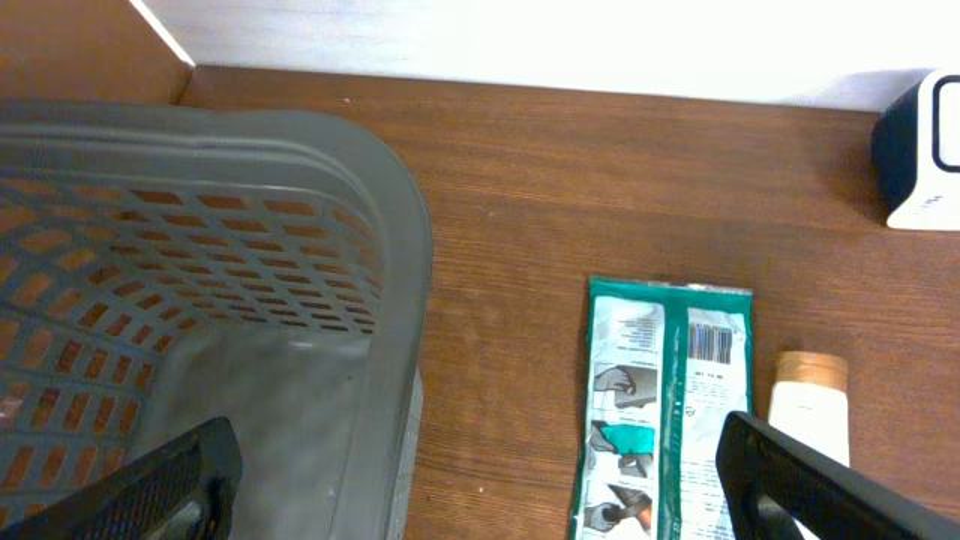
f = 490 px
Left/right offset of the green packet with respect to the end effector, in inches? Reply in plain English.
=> From here, 6.4 inches to the right.
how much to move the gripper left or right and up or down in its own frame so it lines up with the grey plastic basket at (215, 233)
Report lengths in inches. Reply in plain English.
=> It's 5.7 inches to the left and 1.0 inches down in the gripper's frame.
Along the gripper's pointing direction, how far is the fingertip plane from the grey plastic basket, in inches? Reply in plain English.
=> About 7.0 inches, forward only.
